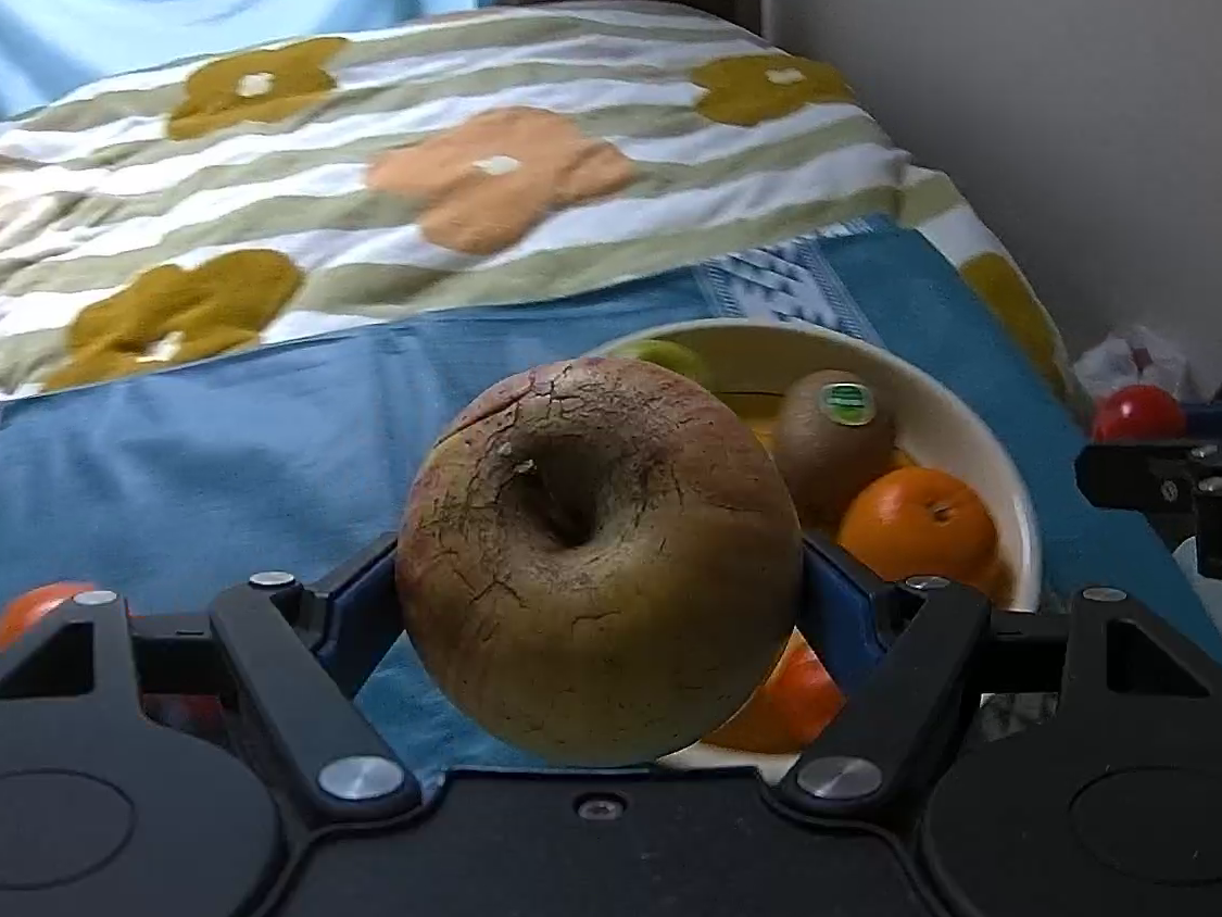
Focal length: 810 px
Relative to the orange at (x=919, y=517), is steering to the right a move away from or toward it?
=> Toward.
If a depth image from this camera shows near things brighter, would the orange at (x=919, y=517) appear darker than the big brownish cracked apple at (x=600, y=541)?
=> Yes.
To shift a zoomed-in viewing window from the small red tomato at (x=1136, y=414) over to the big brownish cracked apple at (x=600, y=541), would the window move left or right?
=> Left.
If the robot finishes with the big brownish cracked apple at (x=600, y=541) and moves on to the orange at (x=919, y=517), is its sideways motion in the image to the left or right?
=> Right.
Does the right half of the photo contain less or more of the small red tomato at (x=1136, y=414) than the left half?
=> More.
